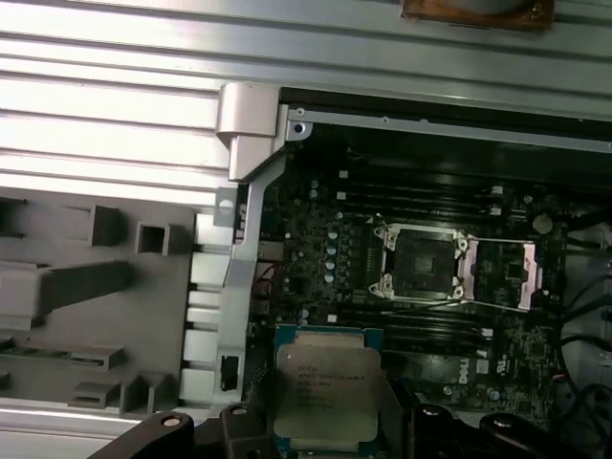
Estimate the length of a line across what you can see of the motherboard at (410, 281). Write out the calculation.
Actual size ≈ 28.9 cm
Opposite edges: (273, 256), (560, 309)
Size in pixels = √((560 − 273)² + (309 − 256)²) = 292 px
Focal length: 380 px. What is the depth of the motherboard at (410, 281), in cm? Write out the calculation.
Distance = focal length × actual size / size in pixels = 380 × 28.9 / 292 = 37.6 cm
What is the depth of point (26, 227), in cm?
37.8
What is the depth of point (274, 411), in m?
0.153
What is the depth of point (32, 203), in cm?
37.9
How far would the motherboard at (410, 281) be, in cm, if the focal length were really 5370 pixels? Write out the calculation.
Distance = focal length × actual size / size in pixels = 5370 × 28.9 / 292 = 531.5 cm
